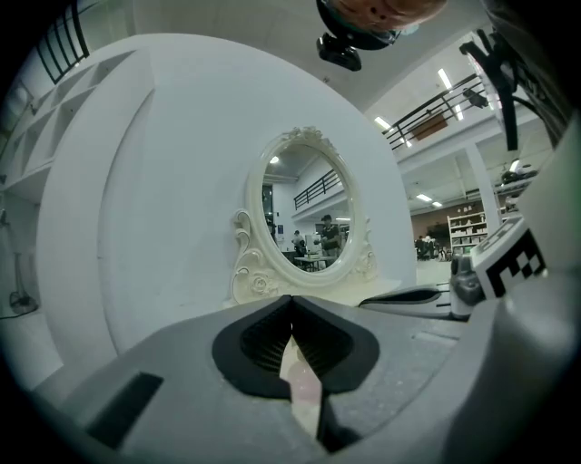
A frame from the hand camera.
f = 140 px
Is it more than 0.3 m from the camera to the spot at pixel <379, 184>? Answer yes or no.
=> Yes.
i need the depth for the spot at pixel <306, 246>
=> Approximately 0.53 m.
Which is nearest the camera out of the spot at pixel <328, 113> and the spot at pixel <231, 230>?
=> The spot at pixel <231, 230>.
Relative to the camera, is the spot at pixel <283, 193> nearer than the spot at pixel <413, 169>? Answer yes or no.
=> Yes.
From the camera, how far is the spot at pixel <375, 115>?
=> Approximately 3.17 m.
